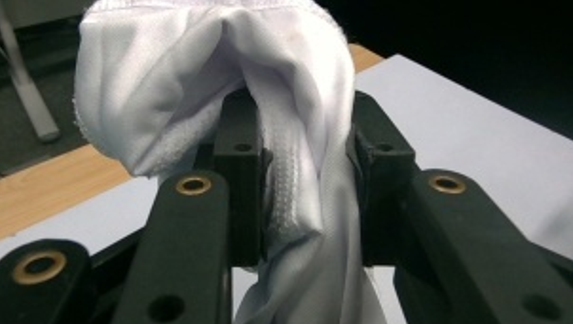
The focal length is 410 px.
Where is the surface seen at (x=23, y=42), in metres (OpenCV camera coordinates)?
(-1.251, -0.567, 1.857)

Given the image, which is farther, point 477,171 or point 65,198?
point 477,171

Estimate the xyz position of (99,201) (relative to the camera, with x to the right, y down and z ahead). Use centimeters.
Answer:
(-18.5, 3.9, 40.1)

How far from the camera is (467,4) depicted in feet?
3.39

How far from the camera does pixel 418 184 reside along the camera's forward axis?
78 millimetres

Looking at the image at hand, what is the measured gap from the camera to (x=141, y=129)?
95mm

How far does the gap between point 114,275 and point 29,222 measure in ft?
1.30

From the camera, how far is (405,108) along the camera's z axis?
574 millimetres

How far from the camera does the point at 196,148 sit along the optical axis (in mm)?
99

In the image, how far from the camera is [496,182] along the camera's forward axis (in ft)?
1.59

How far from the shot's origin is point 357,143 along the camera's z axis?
0.09 m

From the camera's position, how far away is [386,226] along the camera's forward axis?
0.289ft

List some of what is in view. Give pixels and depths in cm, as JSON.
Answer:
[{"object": "white cloth", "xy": [243, 71], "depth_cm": 9.4}]

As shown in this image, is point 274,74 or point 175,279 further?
point 274,74

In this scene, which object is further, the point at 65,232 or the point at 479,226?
the point at 65,232

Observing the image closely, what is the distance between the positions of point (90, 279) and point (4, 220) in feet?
1.37

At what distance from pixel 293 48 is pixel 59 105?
1.74 metres

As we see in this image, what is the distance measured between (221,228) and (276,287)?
3.0cm
